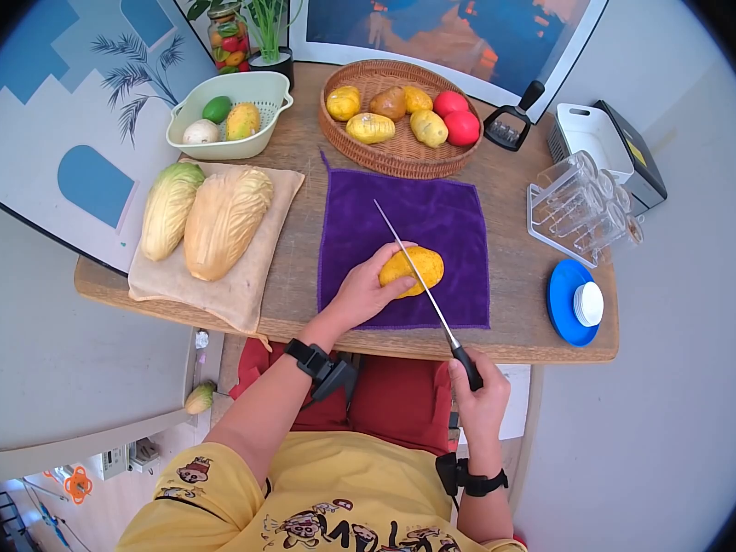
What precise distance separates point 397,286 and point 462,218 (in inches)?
8.48

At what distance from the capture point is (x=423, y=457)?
14.95 inches

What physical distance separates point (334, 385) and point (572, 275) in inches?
20.17

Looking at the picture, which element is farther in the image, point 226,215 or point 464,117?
point 464,117

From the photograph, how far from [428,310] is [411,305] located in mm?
30

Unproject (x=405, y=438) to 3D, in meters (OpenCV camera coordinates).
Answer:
(0.064, 0.264, 0.404)

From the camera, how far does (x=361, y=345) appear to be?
40.4cm

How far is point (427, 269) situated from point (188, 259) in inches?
12.81

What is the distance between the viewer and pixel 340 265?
0.428 m

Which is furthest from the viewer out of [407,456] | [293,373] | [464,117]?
[464,117]

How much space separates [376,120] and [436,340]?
38.7cm

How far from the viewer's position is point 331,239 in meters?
0.438

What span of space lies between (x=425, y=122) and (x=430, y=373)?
0.465 metres

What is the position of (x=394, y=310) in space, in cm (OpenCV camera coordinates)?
(3.9, 5.1, 41.7)

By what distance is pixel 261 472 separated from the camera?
0.803 ft

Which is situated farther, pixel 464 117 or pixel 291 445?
pixel 464 117

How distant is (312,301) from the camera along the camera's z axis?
1.343ft

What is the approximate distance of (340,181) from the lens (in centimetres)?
47.1

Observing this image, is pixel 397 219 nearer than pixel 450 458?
No

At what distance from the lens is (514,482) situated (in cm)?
90.4

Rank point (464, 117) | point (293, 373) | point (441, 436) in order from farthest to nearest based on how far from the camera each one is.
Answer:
point (464, 117)
point (441, 436)
point (293, 373)

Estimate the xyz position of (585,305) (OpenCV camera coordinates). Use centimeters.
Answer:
(42.2, 5.0, 42.7)

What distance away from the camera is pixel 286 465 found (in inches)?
11.93
